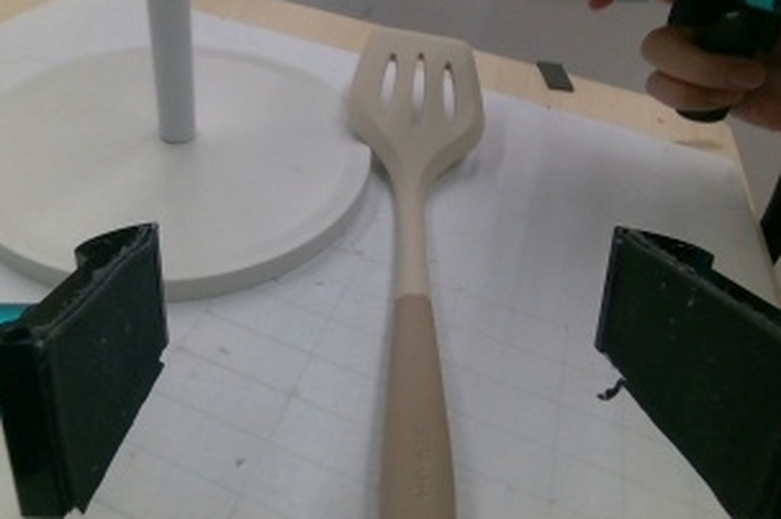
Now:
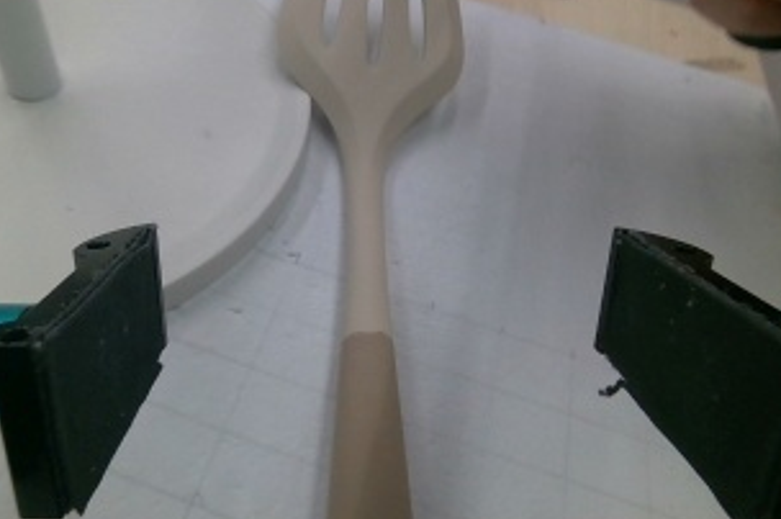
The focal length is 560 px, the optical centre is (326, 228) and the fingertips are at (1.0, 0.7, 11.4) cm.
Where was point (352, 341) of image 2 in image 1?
[402, 301]
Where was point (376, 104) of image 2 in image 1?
[419, 153]
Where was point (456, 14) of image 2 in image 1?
[478, 95]
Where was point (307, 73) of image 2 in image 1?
[368, 131]
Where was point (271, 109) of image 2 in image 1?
[342, 155]
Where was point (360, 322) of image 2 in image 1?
[408, 292]
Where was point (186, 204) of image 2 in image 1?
[280, 214]
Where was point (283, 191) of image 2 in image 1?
[352, 208]
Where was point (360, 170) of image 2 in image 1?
[407, 197]
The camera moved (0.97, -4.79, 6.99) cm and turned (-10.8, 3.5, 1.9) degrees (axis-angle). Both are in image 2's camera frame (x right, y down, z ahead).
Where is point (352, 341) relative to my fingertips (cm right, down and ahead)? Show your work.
In image 1: (402, 301)
Lens distortion: small
With the camera's turn undone = (402, 301) rotated by (10.8, -3.5, -1.9) degrees = (368, 193)
Parallax in y = 193 - 341 = -148 px
Pixels from centre = 193 - 228 = -35 px
Depth = (focal length * move down - pixels from centre * move ahead) / parallax = (560 * (-4.79) - (-35) * 6.99) / (-148) = (-2682.4 - (-244.65)) / (-148) = -2437.75 / (-148) = 16.5 cm
Right of the camera = (x - centre x) * depth / focal length = (352 - 326) * 16.5 / 560 = 0.8 cm
Down from the camera = (y - centre y) * depth / focal length = (341 - 228) * 16.5 / 560 = 3.3 cm
From the fingertips = (right, down, depth) - fingertips = (0.8, 3.3, 16.5) - (1.0, 0.7, 11.4) = (-0.2, 2.6, 5.1) cm
Between the fingers? no
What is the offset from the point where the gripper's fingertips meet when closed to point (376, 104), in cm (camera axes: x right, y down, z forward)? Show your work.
In image 1: (419, 153)
Lens distortion: small
With the camera's turn undone = (419, 153) rotated by (10.8, -3.5, -1.9) degrees = (383, 40)
Parallax in y = 40 - 104 = -64 px
Pixels from centre = 40 - 228 = -188 px
Depth = (focal length * move down - pixels from centre * move ahead) / parallax = (560 * (-4.79) - (-188) * 6.99) / (-64) = (-2682.4 - (-1314.12)) / (-64) = -1368.28 / (-64) = 21.4 cm
Right of the camera = (x - centre x) * depth / focal length = (376 - 326) * 21.4 / 560 = 1.9 cm
Down from the camera = (y - centre y) * depth / focal length = (104 - 228) * 21.4 / 560 = -4.7 cm
From the fingertips = (right, down, depth) - fingertips = (1.9, -4.7, 21.4) - (1.0, 0.7, 11.4) = (0.9, -5.4, 10.0) cm
Between the fingers? no
